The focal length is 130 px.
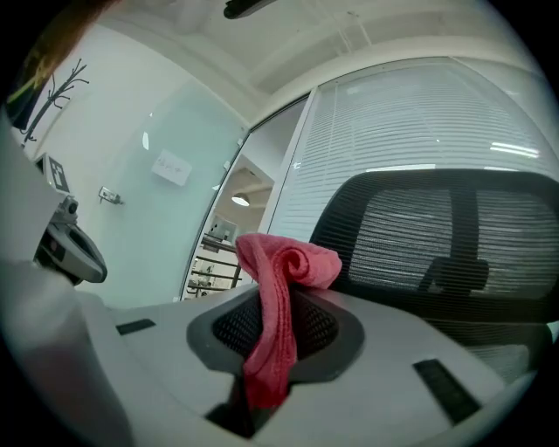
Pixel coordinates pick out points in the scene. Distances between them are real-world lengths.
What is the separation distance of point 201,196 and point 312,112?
3.602ft

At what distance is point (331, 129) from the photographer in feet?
1.670

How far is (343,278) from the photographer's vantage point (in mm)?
128

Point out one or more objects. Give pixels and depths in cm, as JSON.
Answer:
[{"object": "cloth", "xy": [278, 306], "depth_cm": 8.9}]

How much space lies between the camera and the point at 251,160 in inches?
65.88

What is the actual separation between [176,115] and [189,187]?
69.3 cm

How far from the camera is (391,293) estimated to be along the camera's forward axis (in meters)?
0.101

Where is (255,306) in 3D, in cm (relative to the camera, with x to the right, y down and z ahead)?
(-1.8, 6.4, 8.6)

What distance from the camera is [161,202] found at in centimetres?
81.2

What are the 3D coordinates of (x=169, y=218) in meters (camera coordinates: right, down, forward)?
(-0.887, -0.013, 0.876)

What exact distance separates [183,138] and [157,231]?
823 mm

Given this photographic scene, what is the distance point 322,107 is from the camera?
0.643 meters

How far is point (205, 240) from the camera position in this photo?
1.402 metres

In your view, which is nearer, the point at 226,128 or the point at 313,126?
the point at 313,126

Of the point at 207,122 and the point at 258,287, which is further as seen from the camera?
the point at 207,122

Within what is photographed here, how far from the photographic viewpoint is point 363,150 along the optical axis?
0.364 metres

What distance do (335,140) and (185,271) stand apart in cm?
142.1

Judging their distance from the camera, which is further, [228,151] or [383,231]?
[228,151]
